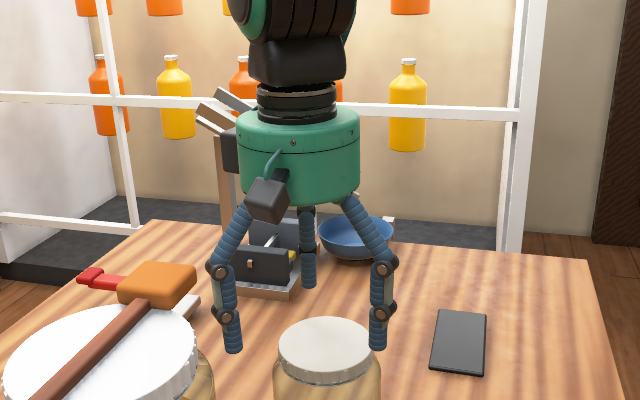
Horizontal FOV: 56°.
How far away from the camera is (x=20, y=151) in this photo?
2744 mm

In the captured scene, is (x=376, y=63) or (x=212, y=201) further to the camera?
(x=212, y=201)

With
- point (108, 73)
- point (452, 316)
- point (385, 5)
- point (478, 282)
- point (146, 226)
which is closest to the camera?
point (452, 316)

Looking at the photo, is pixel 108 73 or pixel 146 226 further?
pixel 108 73

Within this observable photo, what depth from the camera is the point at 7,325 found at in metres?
2.433

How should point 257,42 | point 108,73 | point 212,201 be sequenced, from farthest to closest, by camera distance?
point 212,201 > point 108,73 > point 257,42

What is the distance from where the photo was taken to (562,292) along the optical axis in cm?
105.2

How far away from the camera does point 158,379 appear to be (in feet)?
1.395

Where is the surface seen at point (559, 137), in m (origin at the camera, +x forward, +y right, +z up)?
(2.899, 1.148, 0.300)

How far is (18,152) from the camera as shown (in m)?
2.733

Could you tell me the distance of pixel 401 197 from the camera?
3.016 meters

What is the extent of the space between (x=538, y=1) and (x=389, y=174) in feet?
4.420

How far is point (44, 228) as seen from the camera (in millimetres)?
2932

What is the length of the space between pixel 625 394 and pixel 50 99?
2303 millimetres

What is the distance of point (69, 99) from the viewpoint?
2.315m

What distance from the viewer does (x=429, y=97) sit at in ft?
9.177

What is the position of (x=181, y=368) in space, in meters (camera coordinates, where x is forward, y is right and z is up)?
(0.437, -0.100, -0.122)

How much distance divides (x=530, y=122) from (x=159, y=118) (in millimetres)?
2032

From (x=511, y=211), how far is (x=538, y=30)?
582 millimetres

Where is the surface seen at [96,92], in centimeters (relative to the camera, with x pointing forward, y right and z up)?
(271.8, -100.5, 48.3)

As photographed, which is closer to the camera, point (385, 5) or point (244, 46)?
point (385, 5)

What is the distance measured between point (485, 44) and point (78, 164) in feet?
6.887

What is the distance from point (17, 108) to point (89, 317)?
2543 millimetres
